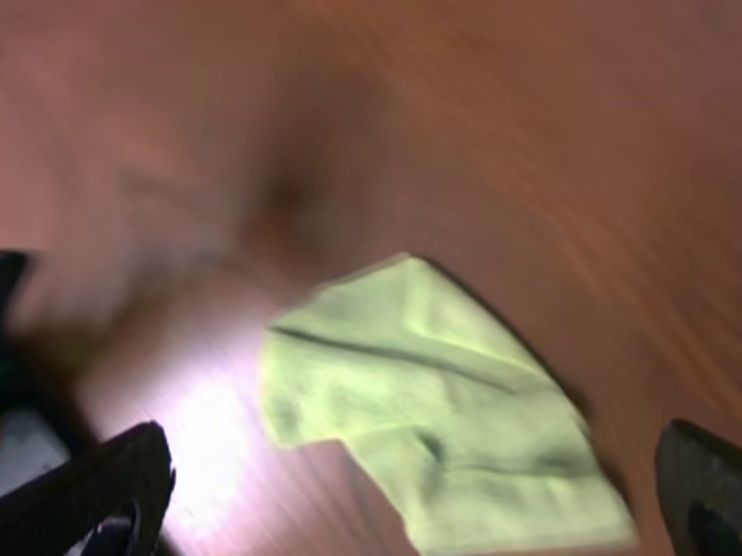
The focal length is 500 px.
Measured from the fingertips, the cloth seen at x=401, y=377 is twenty-eight centimetres away.
